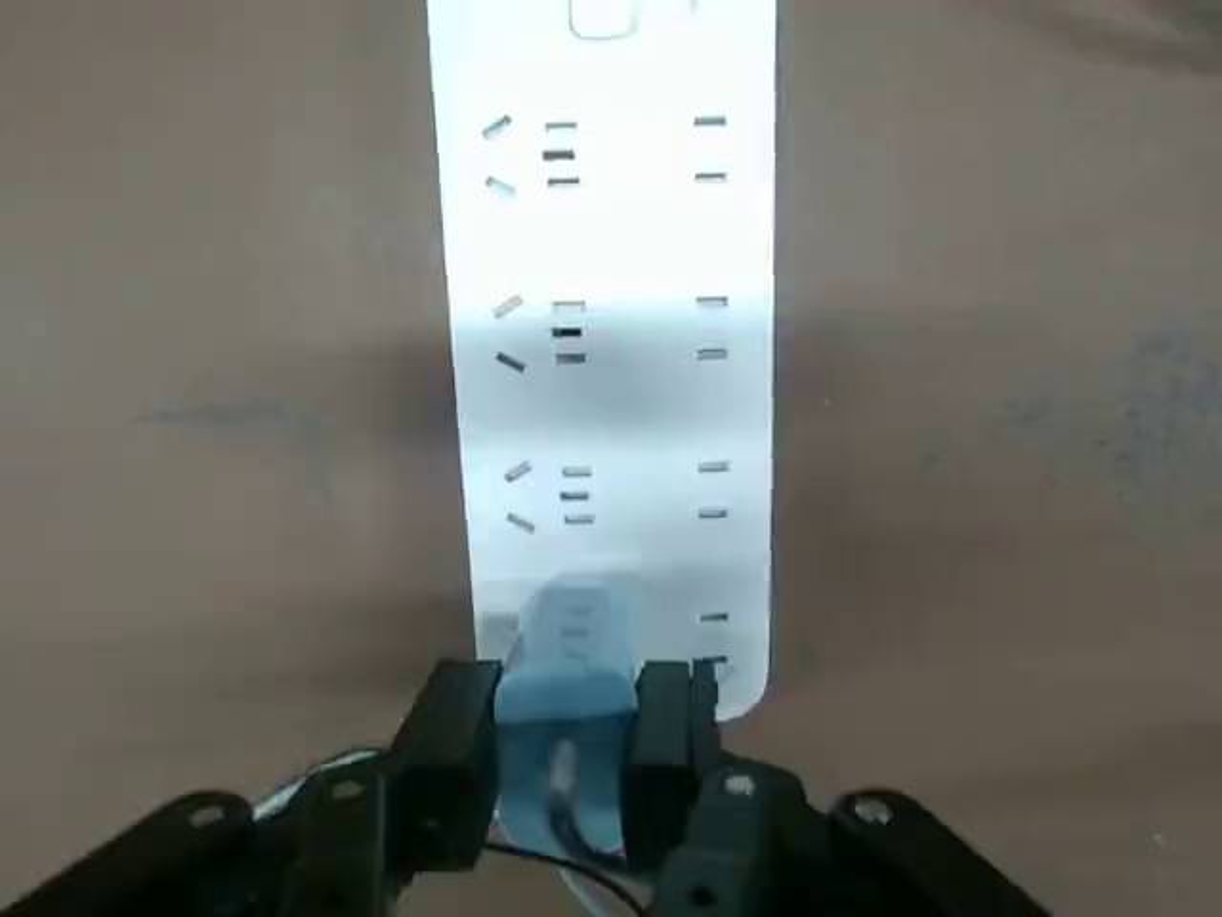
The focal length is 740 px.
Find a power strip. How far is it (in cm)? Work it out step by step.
Location: (608, 125)
Opposite edges: (455, 359), (772, 359)
Size in pixels = 772 − 455 = 317 px
Real size ≈ 7.8 cm
Depth = focal length × real size ÷ size in pixels = 740 × 7.8 ÷ 317 = 18.2 cm
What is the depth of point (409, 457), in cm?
20.7
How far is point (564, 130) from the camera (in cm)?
16.9
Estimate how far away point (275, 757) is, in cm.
22.8
